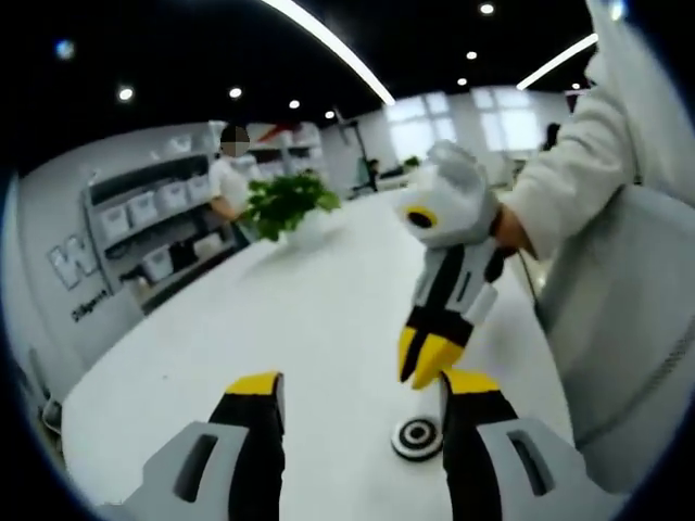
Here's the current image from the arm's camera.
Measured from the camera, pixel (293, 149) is 3.50 metres away.
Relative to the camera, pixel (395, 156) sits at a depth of 4.67 metres.
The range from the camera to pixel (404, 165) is 3.64 metres.
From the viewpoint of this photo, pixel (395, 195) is 1.46 metres away.
